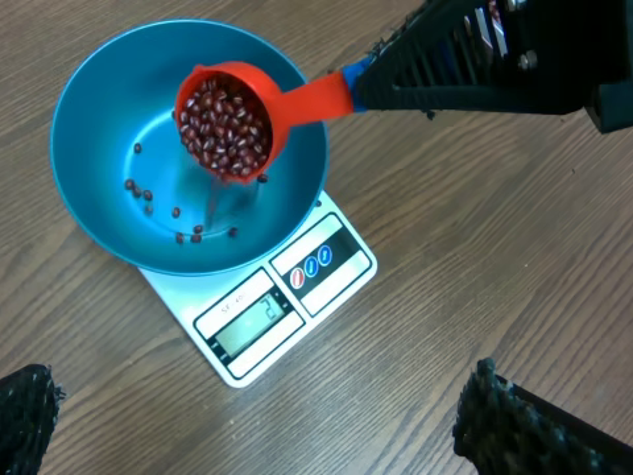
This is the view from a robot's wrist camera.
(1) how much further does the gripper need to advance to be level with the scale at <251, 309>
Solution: 194 mm
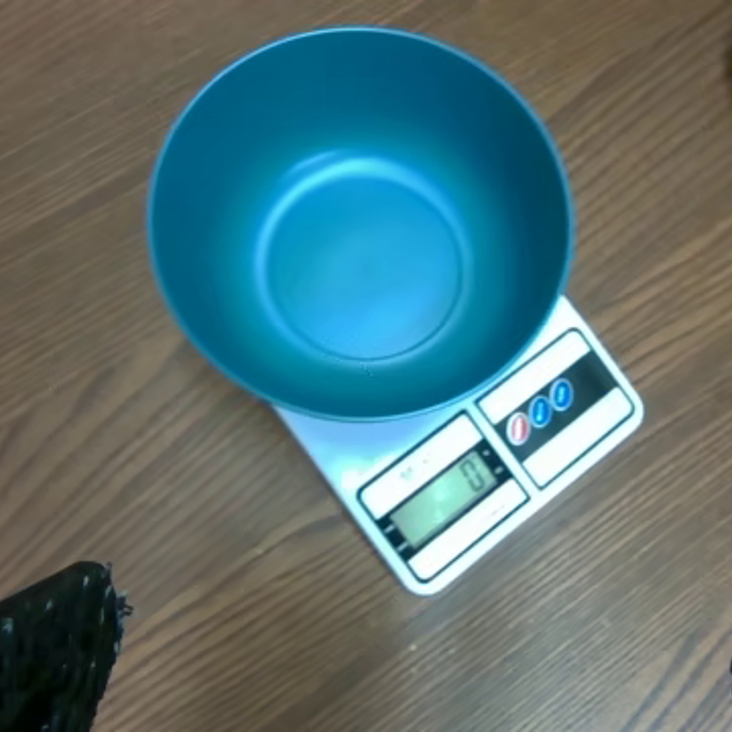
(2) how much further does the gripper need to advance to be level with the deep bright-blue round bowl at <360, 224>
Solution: 254 mm
